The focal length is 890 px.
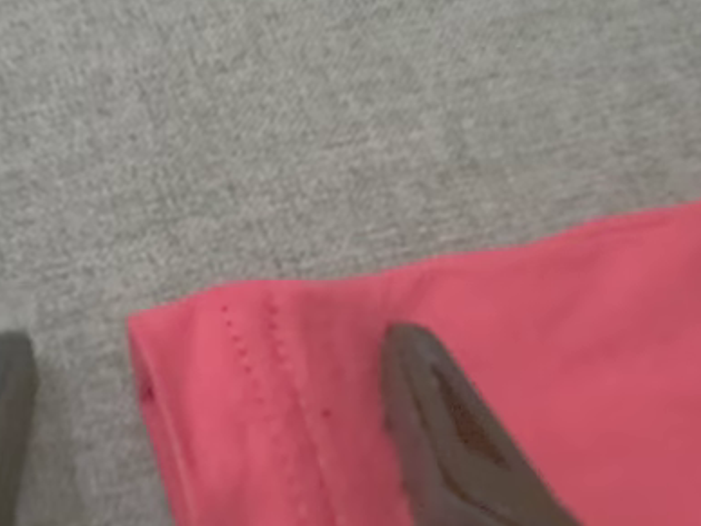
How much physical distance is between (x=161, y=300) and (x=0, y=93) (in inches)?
1.46

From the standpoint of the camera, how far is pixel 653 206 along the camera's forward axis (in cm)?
12.6

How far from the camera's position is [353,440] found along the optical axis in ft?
0.335

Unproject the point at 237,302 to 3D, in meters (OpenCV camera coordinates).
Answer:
(-0.014, 0.005, 0.105)

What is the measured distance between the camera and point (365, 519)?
0.324 feet

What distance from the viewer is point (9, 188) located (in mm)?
109

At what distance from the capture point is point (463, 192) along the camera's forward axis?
0.397ft

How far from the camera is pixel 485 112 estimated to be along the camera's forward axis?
0.126m

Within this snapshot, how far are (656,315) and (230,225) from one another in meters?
0.055

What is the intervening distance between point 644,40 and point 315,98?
0.164ft

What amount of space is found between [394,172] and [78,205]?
4.2 cm

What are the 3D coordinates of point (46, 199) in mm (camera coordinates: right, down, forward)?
(-39, -8, 109)

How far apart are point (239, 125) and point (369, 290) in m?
0.028

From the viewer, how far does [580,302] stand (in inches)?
4.59

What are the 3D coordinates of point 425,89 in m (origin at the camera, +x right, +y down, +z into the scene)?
(0.010, -0.024, 0.126)

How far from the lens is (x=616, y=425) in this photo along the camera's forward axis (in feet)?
0.367

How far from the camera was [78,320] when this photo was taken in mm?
104
